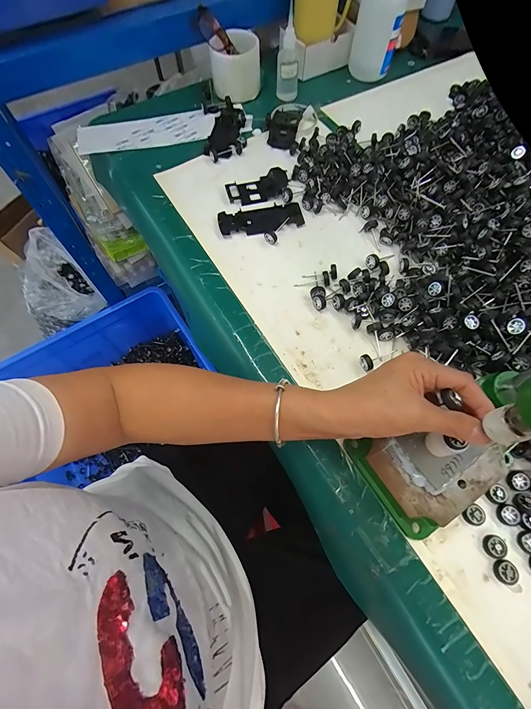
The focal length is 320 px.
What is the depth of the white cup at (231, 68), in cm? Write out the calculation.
Opposite edges: (234, 28), (234, 103)
Actual span ≈ 13.2 cm
Span in pixels = 103 - 28 = 75 px
Distance = focal length · actual span / span in pixels = 320 · 13.2 / 75 = 56.3 cm
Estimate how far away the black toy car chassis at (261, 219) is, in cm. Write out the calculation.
Opposite edges: (218, 226), (302, 215)
Actual span ≈ 12.6 cm
Span in pixels = √((302 - 218)² + (226 - 215)²) = 85 px
Distance = focal length · actual span / span in pixels = 320 · 12.6 / 85 = 47.4 cm
